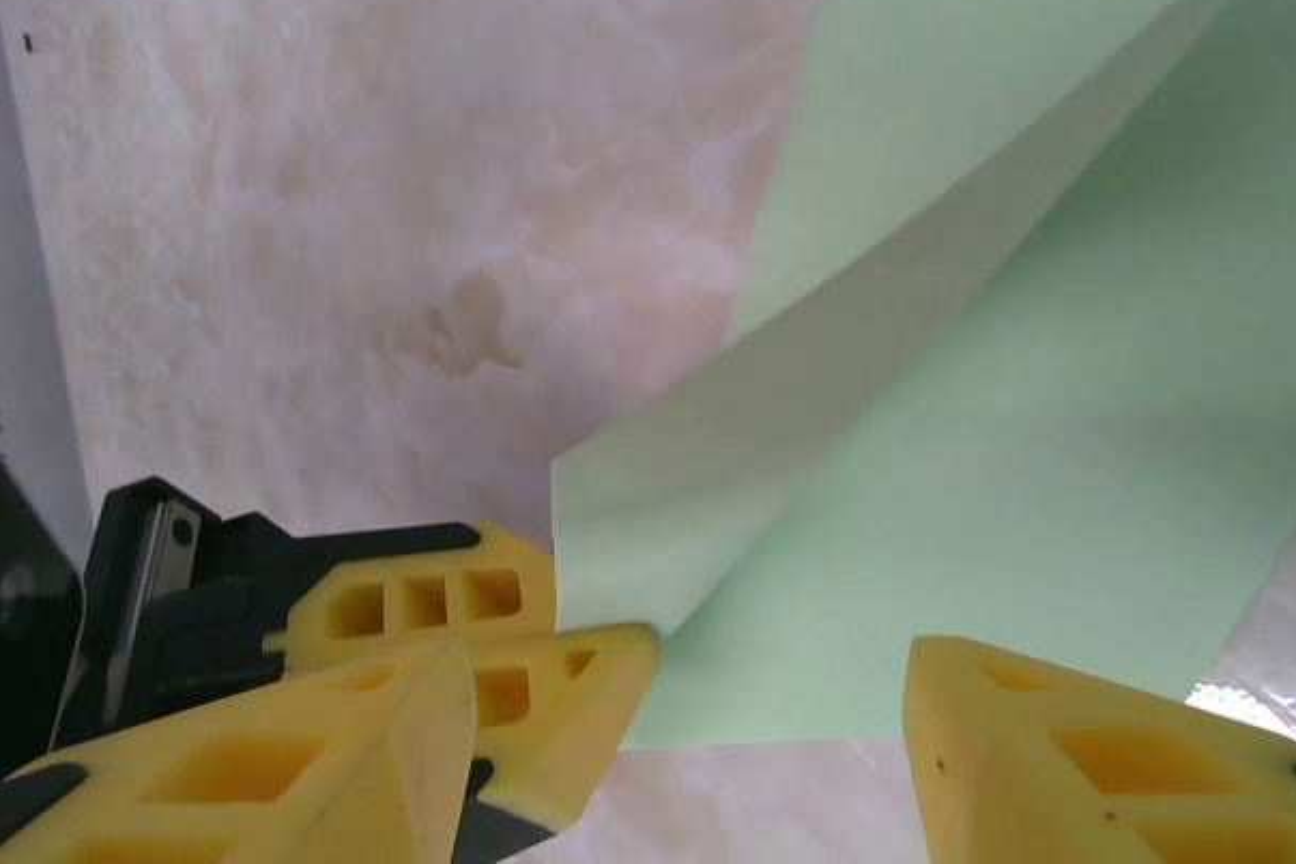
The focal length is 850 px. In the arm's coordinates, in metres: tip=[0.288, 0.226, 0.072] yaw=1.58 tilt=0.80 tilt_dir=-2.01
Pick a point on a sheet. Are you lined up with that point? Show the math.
Sheet: at (1030, 394)
Spot straight below the gripper: (955, 531)
Gap right in the image ≈ 0.012 m
Gap up in the image ≈ 0.025 m
Image right, in the arm's axes = (cos(yaw), sin(yaw)) = (cos(1.58), sin(1.58)) = (-0.009, 1.000)
Image up, in the arm's axes = (-sin(yaw), cos(yaw)) = (-1.000, -0.009)
Move = gap right × image right + gap up × image up = 0.012 × (-0.009, 1.000) + 0.025 × (-1.000, -0.009) = (-0.025, 0.012) m
New position = tip + move = (0.288, 0.226) + (-0.025, 0.012) = (0.263, 0.238) m
Length of the move = √((-0.025)² + 0.012²) = 0.028 m
Lined up (within 0.02 m)? 0.028 ≥ 0.02, so no
